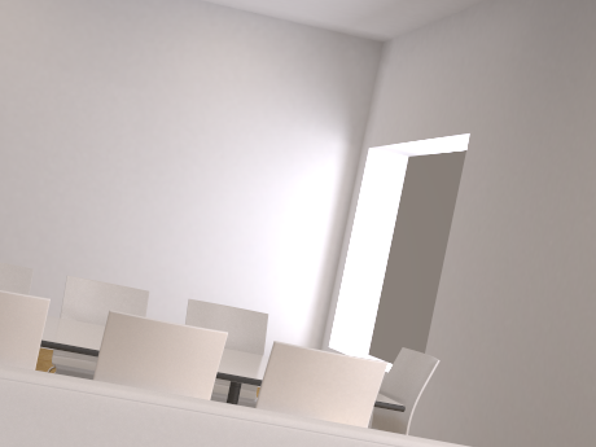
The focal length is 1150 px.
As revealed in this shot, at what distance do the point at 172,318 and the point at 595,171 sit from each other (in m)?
5.00

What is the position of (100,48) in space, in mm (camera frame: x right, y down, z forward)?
(-1839, -1633, 10641)

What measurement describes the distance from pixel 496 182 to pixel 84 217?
413cm

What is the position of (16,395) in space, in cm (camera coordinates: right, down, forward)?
(-66, 40, 263)

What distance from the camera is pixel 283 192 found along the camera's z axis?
36.5 feet

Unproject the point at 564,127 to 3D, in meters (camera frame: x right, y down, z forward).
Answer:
(1.65, -0.59, 7.47)

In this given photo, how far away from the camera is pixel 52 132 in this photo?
34.6 feet

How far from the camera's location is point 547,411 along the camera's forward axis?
6912 millimetres

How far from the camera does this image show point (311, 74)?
11182mm

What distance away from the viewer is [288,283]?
439 inches

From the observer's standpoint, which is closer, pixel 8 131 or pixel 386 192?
pixel 8 131

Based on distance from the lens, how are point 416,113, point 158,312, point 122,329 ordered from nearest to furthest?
point 122,329 → point 416,113 → point 158,312

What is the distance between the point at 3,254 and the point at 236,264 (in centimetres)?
222

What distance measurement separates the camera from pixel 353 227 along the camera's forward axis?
11074 millimetres

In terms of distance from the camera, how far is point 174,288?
1086 centimetres

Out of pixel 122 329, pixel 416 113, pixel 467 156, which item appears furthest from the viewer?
pixel 416 113

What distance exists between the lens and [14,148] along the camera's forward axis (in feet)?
34.3

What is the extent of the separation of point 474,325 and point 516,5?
7.66ft

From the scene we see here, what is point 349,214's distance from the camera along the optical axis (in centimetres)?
1127

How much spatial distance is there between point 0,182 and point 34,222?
1.59 ft

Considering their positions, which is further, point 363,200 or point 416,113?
point 363,200

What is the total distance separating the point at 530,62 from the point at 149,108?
3971 mm

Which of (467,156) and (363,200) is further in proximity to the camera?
(363,200)
